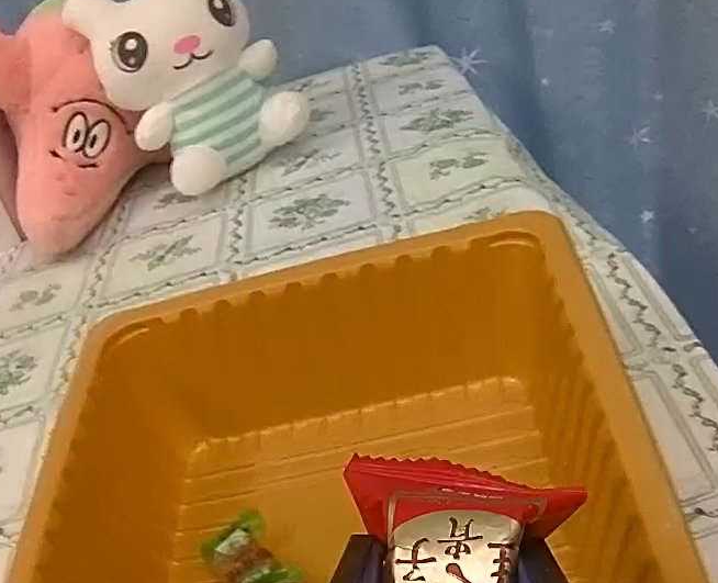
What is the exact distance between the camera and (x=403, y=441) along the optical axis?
0.340m

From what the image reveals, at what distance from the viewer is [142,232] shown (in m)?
0.574

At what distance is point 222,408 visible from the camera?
366 millimetres

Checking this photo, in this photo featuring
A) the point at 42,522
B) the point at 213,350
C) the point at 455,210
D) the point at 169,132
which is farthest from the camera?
the point at 169,132

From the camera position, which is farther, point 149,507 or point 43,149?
point 43,149

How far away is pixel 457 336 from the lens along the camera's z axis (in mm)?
349

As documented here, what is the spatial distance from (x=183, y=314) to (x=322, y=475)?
0.091 m

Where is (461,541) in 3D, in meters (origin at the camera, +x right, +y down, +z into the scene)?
(0.016, 0.040, 0.126)

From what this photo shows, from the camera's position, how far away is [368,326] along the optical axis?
1.150 feet

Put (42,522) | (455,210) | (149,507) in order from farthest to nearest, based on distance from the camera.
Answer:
(455,210), (149,507), (42,522)

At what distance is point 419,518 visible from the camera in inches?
5.16

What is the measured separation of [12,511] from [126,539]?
108 millimetres

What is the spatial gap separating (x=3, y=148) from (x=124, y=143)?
0.353ft

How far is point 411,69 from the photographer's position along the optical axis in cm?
71.1

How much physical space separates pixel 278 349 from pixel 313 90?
42.7cm

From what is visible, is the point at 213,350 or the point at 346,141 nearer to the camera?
the point at 213,350

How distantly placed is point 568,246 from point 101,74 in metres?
0.391

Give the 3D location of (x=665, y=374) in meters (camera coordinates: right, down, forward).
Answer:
(0.129, 0.034, 0.329)

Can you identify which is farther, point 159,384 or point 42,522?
point 159,384

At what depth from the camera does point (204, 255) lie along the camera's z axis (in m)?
0.516

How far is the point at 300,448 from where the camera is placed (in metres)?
0.355

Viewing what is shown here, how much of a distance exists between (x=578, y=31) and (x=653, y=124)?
0.429 feet

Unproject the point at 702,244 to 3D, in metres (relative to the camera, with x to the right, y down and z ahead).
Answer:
(0.385, -0.058, 0.873)
